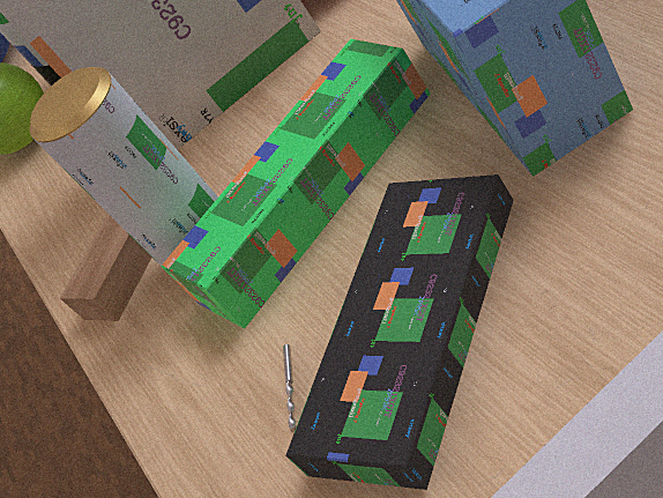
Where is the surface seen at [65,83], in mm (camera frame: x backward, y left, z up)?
(-571, 143, 89)

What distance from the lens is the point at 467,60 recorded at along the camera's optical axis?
0.494 meters

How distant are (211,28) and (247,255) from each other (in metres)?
0.197

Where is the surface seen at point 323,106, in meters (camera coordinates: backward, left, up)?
(-0.608, 0.004, 0.081)

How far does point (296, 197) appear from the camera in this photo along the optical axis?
1.913 ft

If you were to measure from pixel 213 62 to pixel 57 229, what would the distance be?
163 mm

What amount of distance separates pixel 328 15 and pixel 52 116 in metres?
0.254

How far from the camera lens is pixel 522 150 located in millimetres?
534

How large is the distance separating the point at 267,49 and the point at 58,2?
0.476 feet

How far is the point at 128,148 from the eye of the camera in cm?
56.3

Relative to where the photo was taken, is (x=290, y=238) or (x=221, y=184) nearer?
(x=290, y=238)

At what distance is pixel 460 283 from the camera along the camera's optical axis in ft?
1.628

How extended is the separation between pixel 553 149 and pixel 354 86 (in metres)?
0.127

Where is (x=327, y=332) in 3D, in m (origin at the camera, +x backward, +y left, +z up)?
(-0.552, 0.002, -0.043)

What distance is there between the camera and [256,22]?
0.708 meters

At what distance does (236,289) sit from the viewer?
1.879 ft

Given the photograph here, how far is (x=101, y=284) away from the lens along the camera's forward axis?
636mm

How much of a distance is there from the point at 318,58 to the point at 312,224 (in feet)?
0.541

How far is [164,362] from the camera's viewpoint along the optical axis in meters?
0.601
